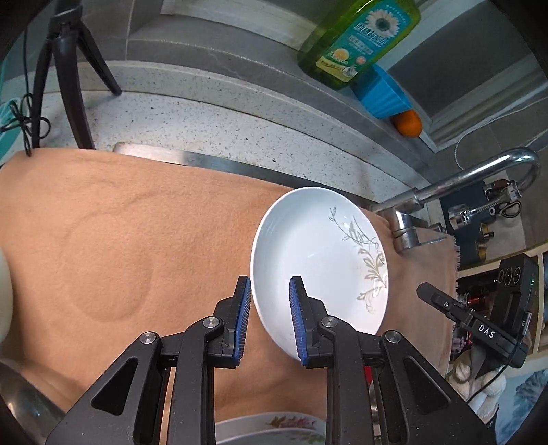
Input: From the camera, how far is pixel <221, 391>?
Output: Estimated at 137 millimetres.
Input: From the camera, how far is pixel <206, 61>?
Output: Estimated at 198 millimetres.
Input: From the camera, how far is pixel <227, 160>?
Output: Estimated at 244 millimetres.
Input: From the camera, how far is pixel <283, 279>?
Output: Estimated at 196 millimetres.
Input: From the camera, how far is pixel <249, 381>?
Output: Estimated at 150 millimetres.
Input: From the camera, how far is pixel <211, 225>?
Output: Estimated at 180 millimetres.
